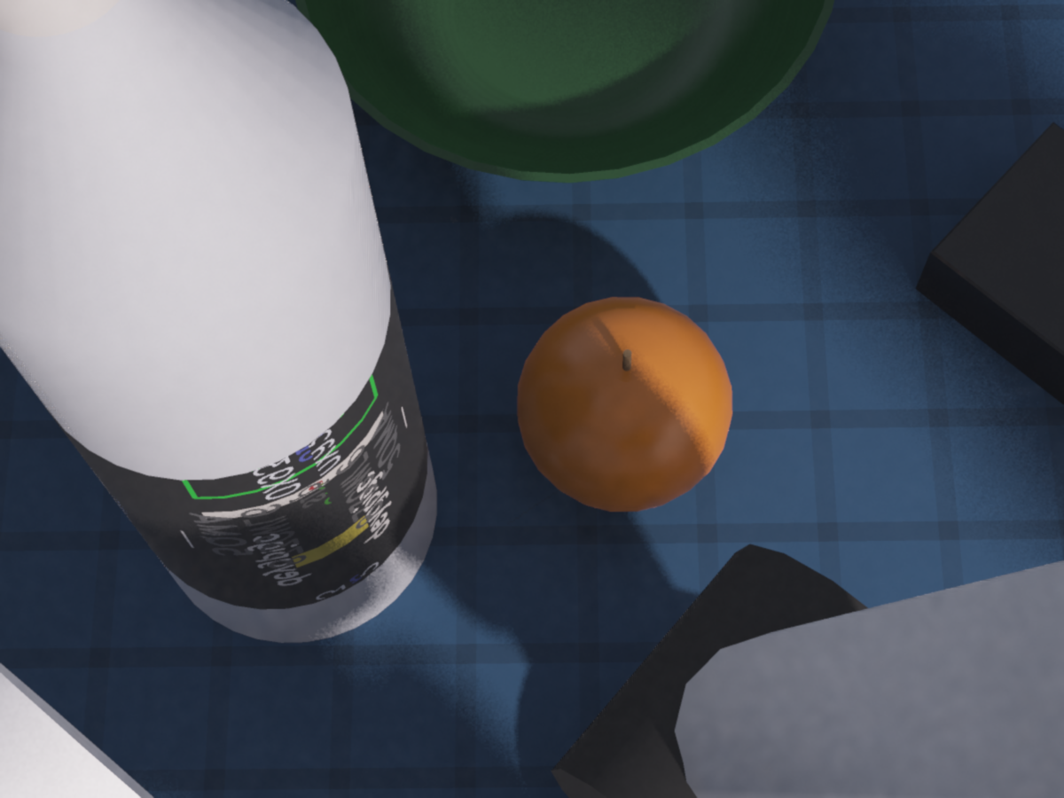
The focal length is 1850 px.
| closer: the surface at column 605, row 686 or the surface at column 248, row 105 | The surface at column 248, row 105 |
| depth reading for the surface at column 532, row 442 | 549 mm |
| the surface at column 71, row 239 → the surface at column 782, row 585 length | 176 mm |
| the surface at column 154, row 262 camera distance | 339 mm |
| camera distance difference the surface at column 1040, row 300 vs the surface at column 71, row 239 | 237 mm |
| the surface at column 532, row 442 ↔ the surface at column 248, row 105 distance | 228 mm |
